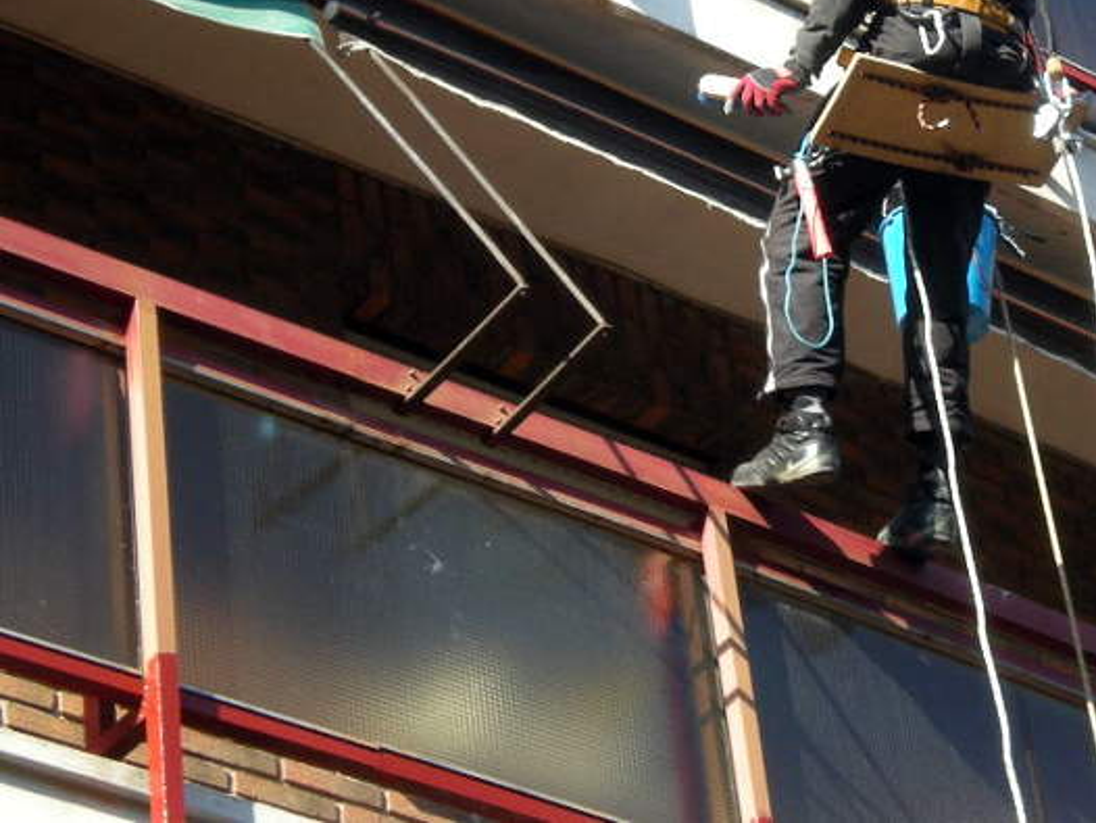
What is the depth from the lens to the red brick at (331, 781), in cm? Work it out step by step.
Edge pixels: (279, 772), (384, 809)
Actual span parallel to the image plane: about 21.6 cm
Span in the image = sqrt((384 - 279)^2 + (809 - 772)^2) = 111 px
Focal length: about 4710 px
Distance from the camera = focal length * actual span / span in the image = 4710 * 21.6 / 111 = 916.5 cm
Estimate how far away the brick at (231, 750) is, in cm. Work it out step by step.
Edge pixels: (184, 751), (277, 774)
Actual span parallel to the image plane: about 18.6 cm
Span in the image = sqrt((277 - 184)^2 + (774 - 751)^2) = 96 px
Distance from the camera = focal length * actual span / span in the image = 4710 * 18.6 / 96 = 912.6 cm
